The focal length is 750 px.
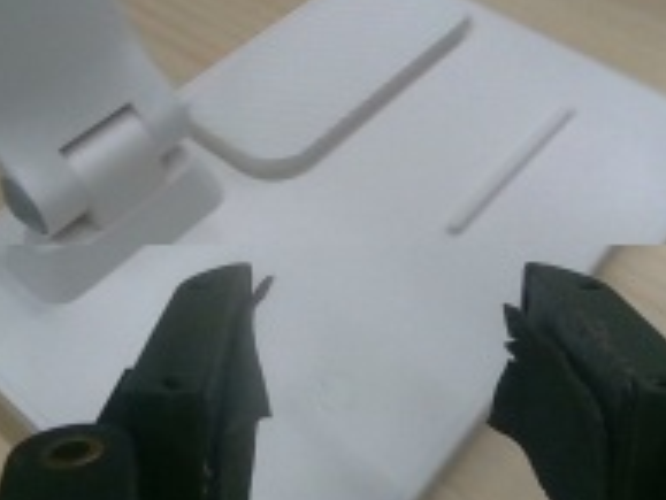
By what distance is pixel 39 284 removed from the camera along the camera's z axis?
0.521 feet

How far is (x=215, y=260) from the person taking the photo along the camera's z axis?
0.549ft

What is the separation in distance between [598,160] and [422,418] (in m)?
0.09

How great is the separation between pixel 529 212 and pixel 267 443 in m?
0.08

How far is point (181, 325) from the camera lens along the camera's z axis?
0.274 ft

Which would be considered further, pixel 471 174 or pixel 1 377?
pixel 471 174

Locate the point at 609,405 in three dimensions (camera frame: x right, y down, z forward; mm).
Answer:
(28, 16, 76)

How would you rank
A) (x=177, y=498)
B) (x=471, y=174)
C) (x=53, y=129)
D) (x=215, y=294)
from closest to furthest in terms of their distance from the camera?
(x=177, y=498), (x=215, y=294), (x=53, y=129), (x=471, y=174)

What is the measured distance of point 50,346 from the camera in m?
0.15

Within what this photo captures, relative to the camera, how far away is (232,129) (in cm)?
18.6

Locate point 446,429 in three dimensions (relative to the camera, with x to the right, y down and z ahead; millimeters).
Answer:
(22, 35, 144)

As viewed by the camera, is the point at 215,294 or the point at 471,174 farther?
the point at 471,174

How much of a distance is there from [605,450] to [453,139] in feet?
0.41

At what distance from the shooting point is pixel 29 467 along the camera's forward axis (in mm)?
64

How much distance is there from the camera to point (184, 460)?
0.230ft

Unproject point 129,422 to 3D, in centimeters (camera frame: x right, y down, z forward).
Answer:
(-1.9, 1.6, 7.0)

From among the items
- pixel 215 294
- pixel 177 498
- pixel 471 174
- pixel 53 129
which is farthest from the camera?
pixel 471 174

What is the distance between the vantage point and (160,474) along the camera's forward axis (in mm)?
70

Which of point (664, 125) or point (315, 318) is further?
point (664, 125)

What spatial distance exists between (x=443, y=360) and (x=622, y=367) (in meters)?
0.08

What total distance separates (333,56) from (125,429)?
0.501ft

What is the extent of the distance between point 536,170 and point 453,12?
60 mm

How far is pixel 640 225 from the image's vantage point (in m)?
0.18
